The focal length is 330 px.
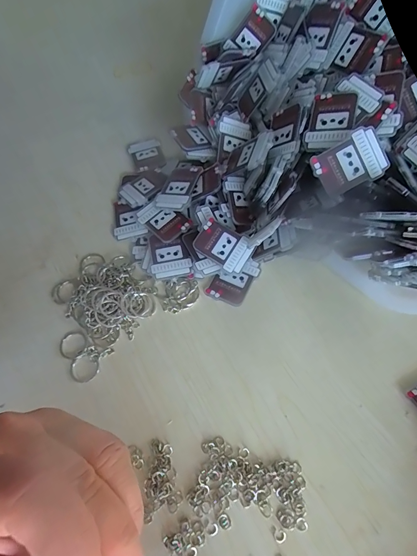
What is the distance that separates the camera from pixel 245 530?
230 mm

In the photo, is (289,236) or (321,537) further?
(289,236)

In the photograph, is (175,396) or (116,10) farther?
(116,10)

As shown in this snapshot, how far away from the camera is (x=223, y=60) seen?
0.319m

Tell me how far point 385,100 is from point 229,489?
0.326 meters

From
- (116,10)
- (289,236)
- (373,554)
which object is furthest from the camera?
(116,10)

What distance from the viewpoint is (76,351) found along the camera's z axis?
28.8 cm

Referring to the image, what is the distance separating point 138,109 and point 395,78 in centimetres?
143.7

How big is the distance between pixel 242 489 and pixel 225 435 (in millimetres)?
37

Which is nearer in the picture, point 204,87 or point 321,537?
point 321,537

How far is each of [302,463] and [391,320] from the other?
14.1cm

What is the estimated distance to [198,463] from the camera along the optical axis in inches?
9.78

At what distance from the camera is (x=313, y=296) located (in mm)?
293

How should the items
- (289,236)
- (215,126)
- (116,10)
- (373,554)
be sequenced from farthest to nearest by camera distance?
(116,10), (215,126), (289,236), (373,554)

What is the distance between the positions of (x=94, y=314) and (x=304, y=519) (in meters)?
0.227

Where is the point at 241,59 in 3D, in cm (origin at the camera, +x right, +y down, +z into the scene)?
(3.2, -21.0, 32.3)

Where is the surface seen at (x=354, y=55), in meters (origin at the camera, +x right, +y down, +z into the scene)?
(0.128, -0.195, 0.297)

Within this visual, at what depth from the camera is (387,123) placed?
0.277 m

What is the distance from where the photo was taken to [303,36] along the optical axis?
0.312 meters

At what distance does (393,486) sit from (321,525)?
2.37 inches

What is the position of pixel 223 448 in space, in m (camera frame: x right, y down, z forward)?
(0.011, 0.130, 0.252)

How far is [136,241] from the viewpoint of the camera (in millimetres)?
337

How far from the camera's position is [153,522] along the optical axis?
0.230m
